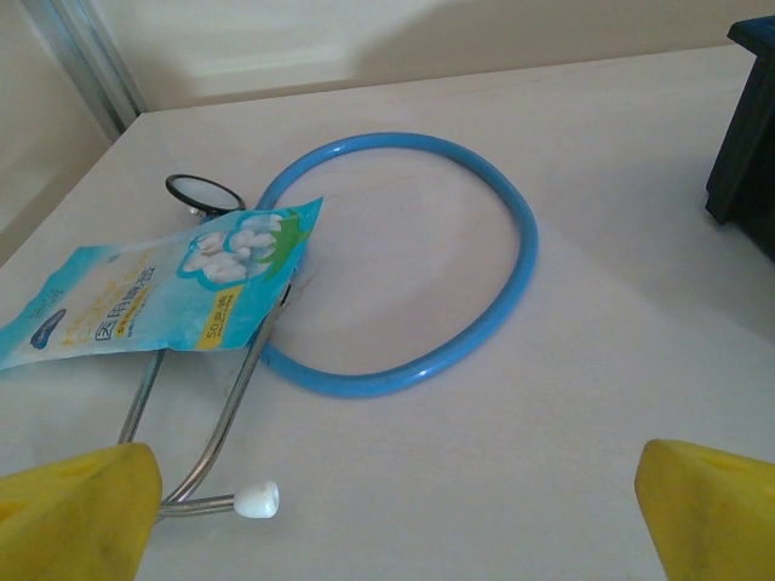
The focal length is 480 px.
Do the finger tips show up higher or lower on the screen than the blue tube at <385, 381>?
The finger tips are lower in the image.

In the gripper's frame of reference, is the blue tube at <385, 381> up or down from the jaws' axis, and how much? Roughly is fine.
For the arm to point straight at the blue tube at <385, 381>, its up/down shift in the gripper frame is 4 cm down.

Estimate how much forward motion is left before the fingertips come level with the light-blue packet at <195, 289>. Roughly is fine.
I'd say 11 cm.

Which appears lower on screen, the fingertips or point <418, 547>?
Point <418, 547> is lower in the photo.

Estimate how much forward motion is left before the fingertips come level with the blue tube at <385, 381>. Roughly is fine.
I'd say 8 cm.

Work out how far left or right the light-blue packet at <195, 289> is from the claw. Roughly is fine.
8 cm left to line up with the light-blue packet at <195, 289>.

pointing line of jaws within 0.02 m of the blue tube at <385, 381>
No

